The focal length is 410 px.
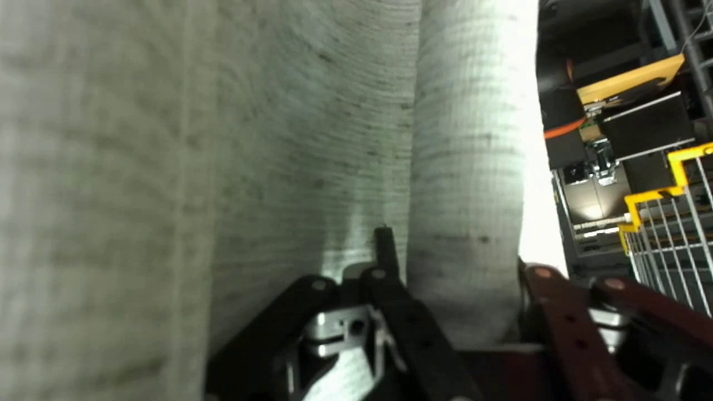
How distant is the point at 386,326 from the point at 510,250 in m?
0.058

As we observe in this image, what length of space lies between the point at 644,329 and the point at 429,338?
6.2 cm

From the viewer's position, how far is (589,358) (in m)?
0.083

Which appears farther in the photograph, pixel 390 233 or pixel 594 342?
pixel 390 233

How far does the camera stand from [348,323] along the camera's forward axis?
0.118 m

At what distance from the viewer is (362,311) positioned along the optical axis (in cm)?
11.7

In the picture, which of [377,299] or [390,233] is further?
[390,233]

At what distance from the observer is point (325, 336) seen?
11.6 cm

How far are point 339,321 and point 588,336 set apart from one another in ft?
0.204

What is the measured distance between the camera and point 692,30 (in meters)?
3.067

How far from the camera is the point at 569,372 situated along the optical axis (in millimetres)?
78

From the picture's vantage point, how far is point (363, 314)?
4.63 inches

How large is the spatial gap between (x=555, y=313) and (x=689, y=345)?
0.101 ft

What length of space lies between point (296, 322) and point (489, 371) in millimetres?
47

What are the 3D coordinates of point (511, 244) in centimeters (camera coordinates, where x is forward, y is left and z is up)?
(13.3, -5.0, -1.4)

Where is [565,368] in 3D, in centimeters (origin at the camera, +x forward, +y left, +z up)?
(8.0, -4.1, -3.3)

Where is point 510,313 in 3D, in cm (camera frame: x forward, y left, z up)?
(13.5, -5.0, -3.7)

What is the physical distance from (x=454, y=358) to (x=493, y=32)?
0.107 meters

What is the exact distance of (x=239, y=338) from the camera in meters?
0.097

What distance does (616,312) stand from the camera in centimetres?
11.3
